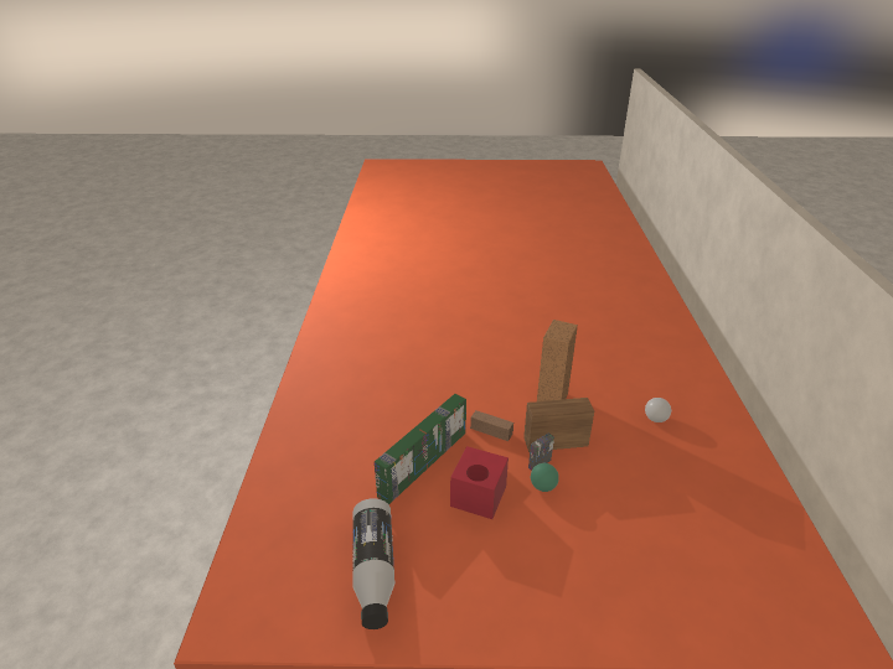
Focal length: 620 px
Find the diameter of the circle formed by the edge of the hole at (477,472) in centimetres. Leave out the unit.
3.1

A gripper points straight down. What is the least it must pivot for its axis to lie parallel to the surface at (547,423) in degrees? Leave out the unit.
0

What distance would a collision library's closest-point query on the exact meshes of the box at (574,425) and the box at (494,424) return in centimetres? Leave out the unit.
1.8

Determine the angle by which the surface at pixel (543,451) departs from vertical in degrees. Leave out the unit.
1

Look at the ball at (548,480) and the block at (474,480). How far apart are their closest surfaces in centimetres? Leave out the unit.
3.3

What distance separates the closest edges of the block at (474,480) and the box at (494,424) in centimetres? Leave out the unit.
8.8

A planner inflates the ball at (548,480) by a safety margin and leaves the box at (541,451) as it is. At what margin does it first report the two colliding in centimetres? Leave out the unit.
1.0

